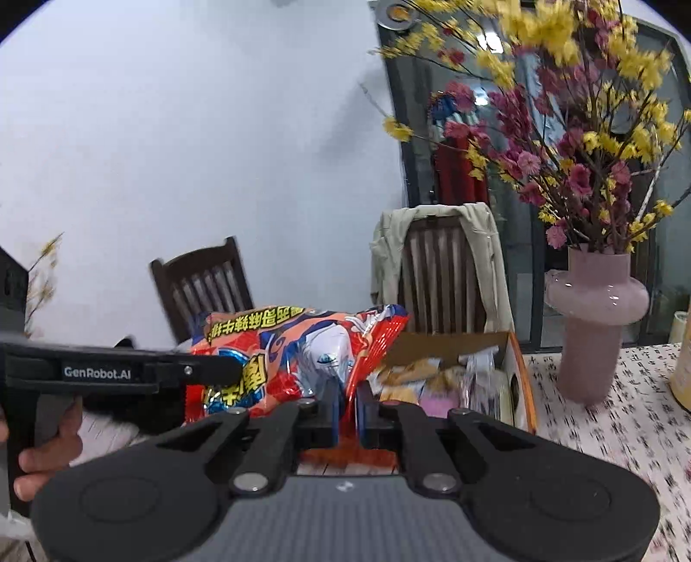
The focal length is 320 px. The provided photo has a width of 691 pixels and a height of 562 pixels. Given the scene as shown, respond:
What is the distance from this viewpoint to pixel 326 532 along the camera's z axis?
4.3 centimetres

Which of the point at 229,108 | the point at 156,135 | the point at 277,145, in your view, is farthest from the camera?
the point at 277,145

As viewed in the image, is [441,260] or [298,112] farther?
[298,112]

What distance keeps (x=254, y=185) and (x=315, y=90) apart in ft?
2.557

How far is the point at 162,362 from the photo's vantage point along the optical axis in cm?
13.0

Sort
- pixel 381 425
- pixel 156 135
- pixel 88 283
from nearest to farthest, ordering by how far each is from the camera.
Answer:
pixel 381 425
pixel 88 283
pixel 156 135

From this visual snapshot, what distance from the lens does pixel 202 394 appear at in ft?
0.623

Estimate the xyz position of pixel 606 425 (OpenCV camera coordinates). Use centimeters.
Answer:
(32.1, 14.0, 28.3)

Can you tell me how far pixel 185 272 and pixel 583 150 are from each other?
41.07 inches

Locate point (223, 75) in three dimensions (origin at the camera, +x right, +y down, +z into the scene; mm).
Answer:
(-546, -1042, 1055)

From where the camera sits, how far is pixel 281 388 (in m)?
0.164

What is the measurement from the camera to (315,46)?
144.4 cm

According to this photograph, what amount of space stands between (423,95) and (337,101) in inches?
19.52

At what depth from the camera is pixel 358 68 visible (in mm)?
1474

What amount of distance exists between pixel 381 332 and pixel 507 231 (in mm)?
1931

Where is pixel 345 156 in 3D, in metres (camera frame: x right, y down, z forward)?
(-0.011, -0.873, 1.653)

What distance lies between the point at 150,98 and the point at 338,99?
44.54 inches

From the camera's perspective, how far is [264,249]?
1.414 meters

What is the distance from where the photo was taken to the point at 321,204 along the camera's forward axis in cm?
174.1

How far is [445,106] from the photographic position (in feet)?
3.392

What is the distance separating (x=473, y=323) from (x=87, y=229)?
1335mm

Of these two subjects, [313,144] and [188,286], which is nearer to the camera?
[188,286]

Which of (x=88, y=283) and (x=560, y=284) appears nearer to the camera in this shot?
(x=560, y=284)
